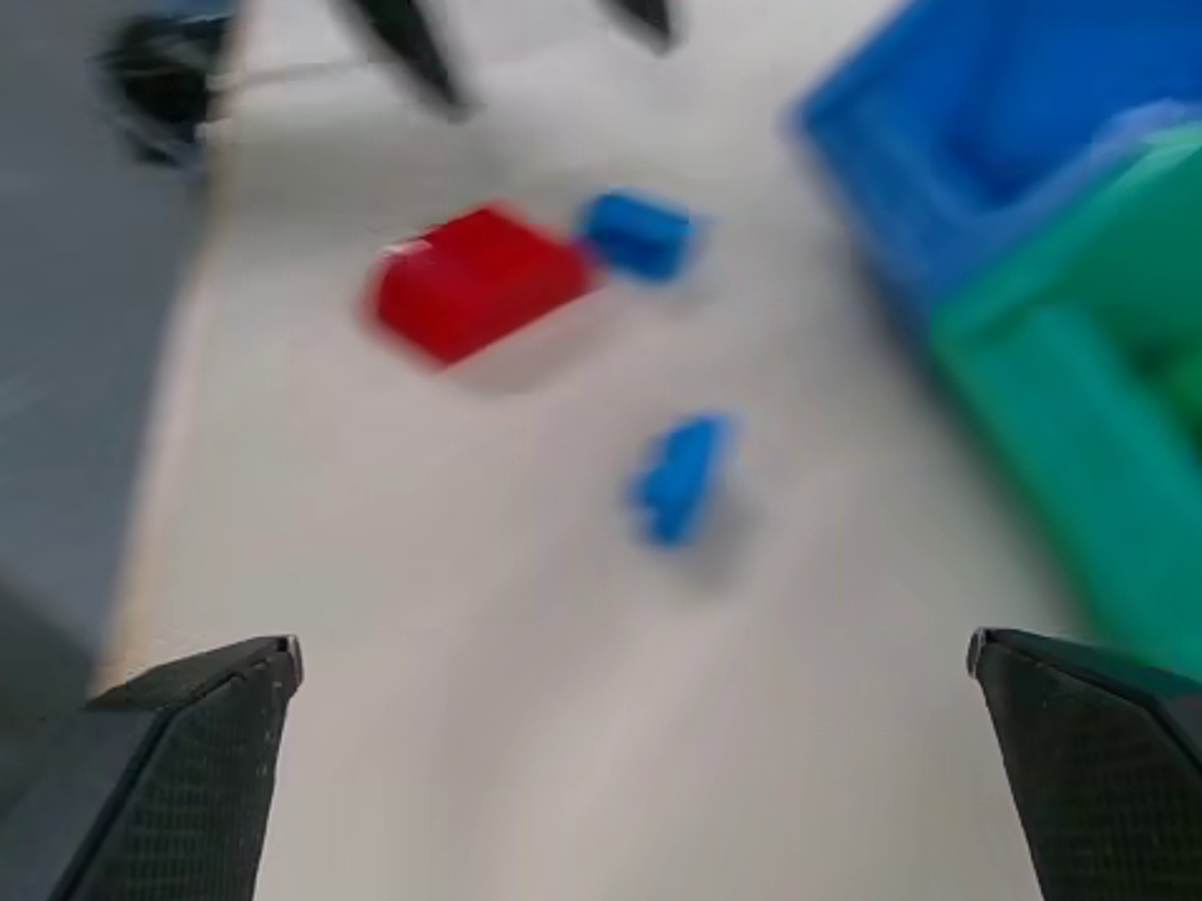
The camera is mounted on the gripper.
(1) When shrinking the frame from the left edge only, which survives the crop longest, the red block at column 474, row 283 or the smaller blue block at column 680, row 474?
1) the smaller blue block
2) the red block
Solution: 1) the smaller blue block
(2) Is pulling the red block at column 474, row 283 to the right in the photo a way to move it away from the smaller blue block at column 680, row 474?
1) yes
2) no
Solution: 2) no
